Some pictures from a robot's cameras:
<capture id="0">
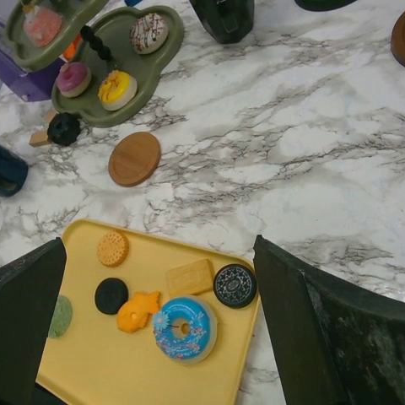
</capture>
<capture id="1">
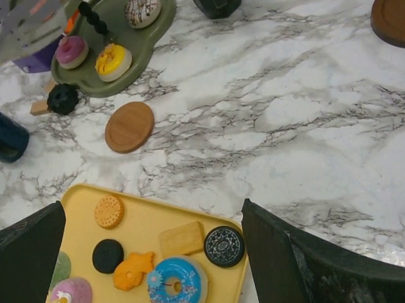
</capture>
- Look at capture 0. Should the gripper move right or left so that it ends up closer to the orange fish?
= left
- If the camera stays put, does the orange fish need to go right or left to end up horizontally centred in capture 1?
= right
